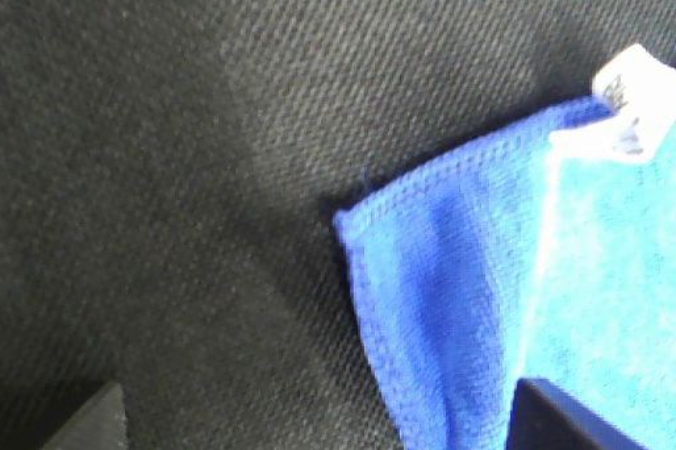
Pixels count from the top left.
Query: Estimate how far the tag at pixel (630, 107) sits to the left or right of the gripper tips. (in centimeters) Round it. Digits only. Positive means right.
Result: 6
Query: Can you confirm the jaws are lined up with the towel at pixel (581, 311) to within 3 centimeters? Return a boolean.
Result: false
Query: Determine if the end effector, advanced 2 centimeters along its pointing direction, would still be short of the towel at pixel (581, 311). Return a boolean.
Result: true
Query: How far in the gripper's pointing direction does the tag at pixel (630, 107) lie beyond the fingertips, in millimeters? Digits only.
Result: 23
